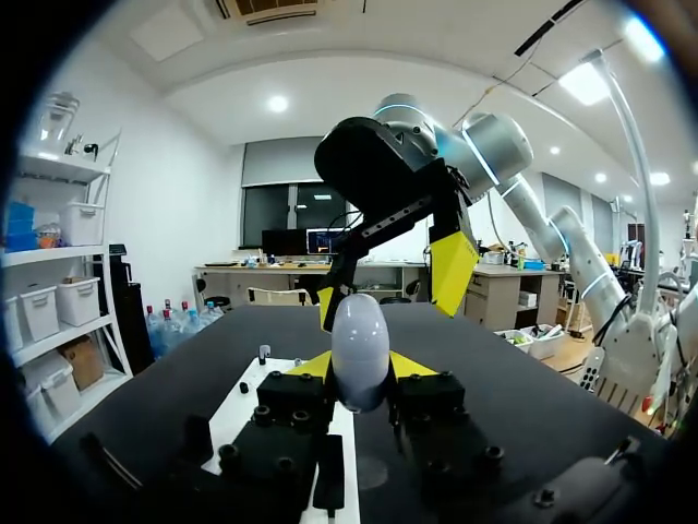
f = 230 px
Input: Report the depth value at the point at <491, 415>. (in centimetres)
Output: 19cm
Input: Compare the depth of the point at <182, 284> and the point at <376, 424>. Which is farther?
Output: the point at <182, 284>
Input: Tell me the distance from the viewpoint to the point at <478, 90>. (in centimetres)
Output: 149cm
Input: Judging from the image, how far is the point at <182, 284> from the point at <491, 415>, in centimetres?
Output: 275cm
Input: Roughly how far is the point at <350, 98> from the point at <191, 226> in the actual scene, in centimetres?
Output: 227cm
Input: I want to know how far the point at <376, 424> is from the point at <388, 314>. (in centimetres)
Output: 42cm
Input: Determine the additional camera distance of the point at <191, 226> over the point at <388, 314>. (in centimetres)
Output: 150cm
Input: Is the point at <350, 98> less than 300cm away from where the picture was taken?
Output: yes
